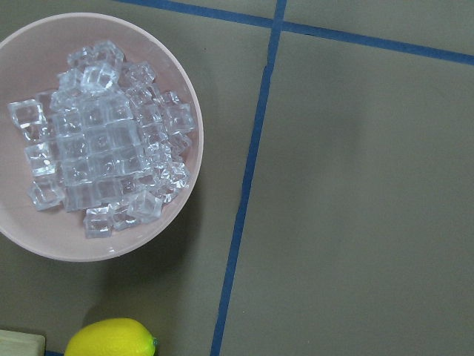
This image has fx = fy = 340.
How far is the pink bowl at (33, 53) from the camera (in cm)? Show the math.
Physical span ≈ 19.8 cm
Opposite edges: (101, 15), (101, 259)
Span in pixels = 259 - 15 = 244 px
Depth = focal length · physical span / span in pixels = 340 · 19.8 / 244 = 27.6 cm
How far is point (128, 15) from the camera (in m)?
0.370
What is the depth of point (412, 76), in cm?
36.4
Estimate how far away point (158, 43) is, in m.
0.273
